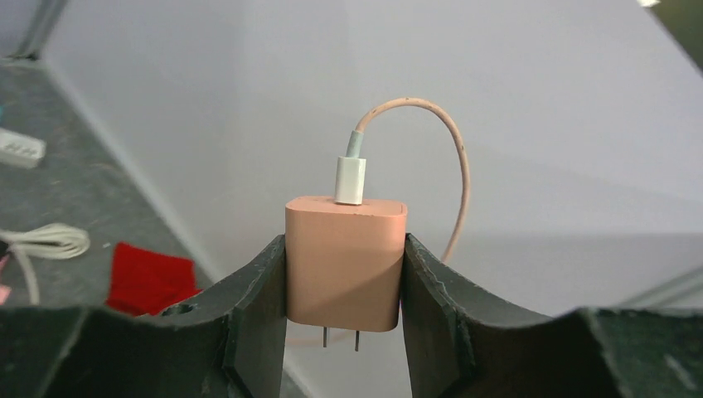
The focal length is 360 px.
which nearer point (127, 230) vs point (347, 166):
point (347, 166)
farther from viewpoint point (574, 75) vs point (255, 82):
point (255, 82)
depth reading for point (547, 269):
65.0 cm
depth reading for point (141, 117):
82.0 cm
depth of point (474, 258):
68.4 cm
real distance point (255, 82) to point (474, 258):
55.4 cm
